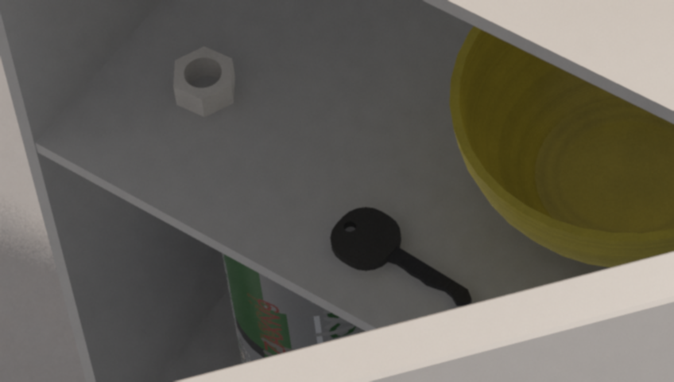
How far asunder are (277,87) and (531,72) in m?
0.088

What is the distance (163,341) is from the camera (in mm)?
1172

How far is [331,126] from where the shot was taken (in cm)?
101.0

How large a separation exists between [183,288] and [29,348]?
0.901ft

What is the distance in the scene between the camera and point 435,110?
3.315 feet

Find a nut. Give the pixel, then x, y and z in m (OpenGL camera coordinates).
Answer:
[199, 68], at (-0.046, 0.041, -1.022)

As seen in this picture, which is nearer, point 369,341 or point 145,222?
point 369,341

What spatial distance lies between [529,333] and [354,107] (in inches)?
11.38

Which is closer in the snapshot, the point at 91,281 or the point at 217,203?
the point at 217,203

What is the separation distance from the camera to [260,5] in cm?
104.2

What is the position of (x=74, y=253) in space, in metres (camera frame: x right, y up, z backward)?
(-0.093, -0.022, -1.075)

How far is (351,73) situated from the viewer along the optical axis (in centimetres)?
102.2

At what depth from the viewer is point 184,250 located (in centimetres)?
115.2

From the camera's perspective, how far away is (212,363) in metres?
1.183

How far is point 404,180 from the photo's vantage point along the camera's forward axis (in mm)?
995

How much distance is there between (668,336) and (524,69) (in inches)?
9.97

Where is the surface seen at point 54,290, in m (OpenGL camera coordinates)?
(-0.134, -0.047, -1.443)

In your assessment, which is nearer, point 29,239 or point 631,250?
point 631,250
